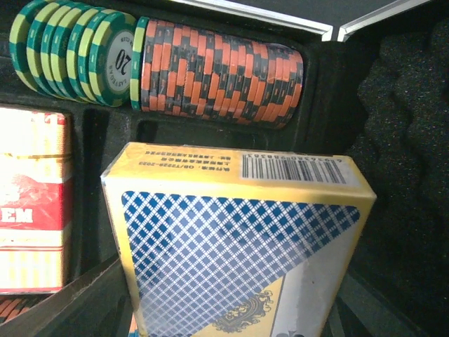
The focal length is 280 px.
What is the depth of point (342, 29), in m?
0.125
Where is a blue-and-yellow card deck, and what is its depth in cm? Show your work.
Position in the image: (238, 239)
Edges: (114, 237), (352, 253)
Apparent size = sqrt((352 - 114)^2 + (253 - 237)^2) = 239 px
Real size ≈ 6.3 cm
Distance from the camera = focal length * real size / apparent size = 280 * 6.3 / 239 = 7.4 cm
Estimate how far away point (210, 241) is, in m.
0.071
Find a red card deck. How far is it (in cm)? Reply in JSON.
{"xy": [31, 203], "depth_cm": 12.6}
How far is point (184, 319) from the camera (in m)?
0.087
